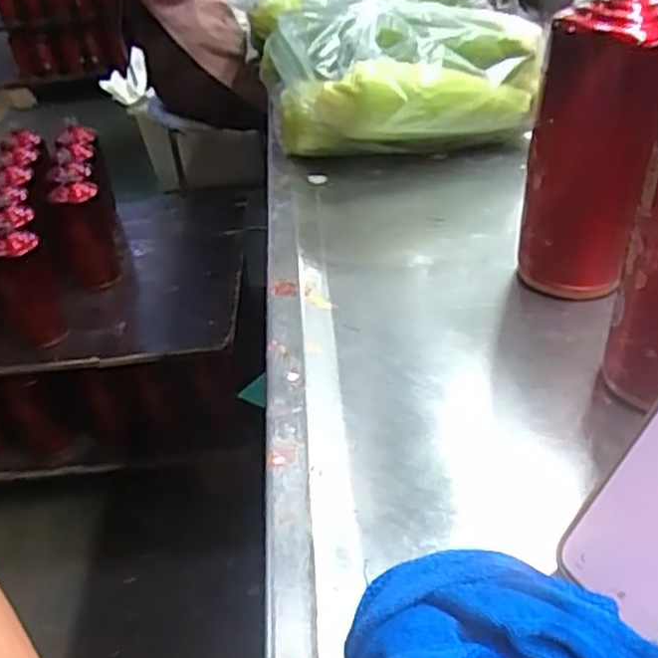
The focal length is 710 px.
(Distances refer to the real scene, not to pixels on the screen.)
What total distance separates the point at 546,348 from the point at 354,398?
0.13 metres

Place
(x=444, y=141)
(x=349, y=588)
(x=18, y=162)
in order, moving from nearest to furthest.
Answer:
(x=349, y=588) < (x=444, y=141) < (x=18, y=162)

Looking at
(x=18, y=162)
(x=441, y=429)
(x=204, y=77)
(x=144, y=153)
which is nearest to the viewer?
(x=441, y=429)

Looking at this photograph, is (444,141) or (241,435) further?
(241,435)

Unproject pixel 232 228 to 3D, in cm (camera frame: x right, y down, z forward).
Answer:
(-18.9, -18.6, 146.5)

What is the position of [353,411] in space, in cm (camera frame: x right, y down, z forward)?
(1.5, 5.2, 43.1)

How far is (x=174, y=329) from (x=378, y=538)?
99.3 centimetres

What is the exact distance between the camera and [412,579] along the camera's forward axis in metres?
0.27

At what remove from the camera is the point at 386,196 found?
2.253 ft

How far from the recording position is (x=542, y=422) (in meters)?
0.40

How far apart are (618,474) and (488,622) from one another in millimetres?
95

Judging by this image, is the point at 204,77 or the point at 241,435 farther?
the point at 204,77

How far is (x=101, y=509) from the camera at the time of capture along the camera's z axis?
122.2cm

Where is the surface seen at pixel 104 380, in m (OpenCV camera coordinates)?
(-0.370, 0.092, 1.189)

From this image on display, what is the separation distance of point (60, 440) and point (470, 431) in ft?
3.26

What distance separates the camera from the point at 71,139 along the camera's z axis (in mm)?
1366

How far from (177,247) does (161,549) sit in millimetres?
630

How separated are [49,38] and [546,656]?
2.60 m

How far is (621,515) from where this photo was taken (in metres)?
0.29

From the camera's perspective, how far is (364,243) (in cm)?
71.2

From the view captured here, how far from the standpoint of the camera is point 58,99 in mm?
2668

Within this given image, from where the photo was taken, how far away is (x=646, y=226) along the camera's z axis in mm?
372

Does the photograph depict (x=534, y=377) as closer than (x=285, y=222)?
Yes
